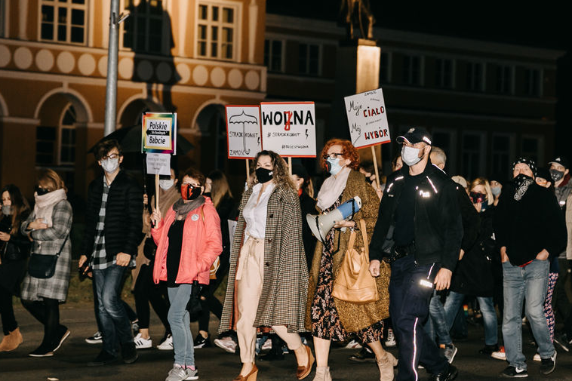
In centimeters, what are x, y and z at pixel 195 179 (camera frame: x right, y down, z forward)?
(-81, -10, 968)

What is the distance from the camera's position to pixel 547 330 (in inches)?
383

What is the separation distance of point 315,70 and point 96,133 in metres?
14.3

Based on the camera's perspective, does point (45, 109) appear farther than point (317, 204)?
Yes

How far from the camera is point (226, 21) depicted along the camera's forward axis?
39.3m

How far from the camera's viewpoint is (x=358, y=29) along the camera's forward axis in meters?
34.5

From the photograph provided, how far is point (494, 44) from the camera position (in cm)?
5410

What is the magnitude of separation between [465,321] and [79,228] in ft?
41.2

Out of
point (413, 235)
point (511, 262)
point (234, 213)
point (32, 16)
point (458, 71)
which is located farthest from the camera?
point (458, 71)

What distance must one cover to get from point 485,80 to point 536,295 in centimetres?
4580

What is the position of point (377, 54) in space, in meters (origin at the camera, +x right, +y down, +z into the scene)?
(2.98, -4.42, 34.79)

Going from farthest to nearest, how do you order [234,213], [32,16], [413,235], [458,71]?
1. [458,71]
2. [32,16]
3. [234,213]
4. [413,235]

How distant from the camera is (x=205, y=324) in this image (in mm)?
11760

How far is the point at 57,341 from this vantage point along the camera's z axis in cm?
1091

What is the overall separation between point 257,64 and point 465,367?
100 feet

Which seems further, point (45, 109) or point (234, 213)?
point (45, 109)

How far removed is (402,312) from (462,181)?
4.56 metres

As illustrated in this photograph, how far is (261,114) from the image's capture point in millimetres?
12254

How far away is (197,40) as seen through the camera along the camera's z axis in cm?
3842

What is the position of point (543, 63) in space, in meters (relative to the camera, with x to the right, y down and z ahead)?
(13.78, -6.79, 56.72)

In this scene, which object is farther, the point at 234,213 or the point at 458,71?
the point at 458,71

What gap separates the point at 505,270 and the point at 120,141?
6470mm

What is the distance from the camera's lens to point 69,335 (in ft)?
39.5
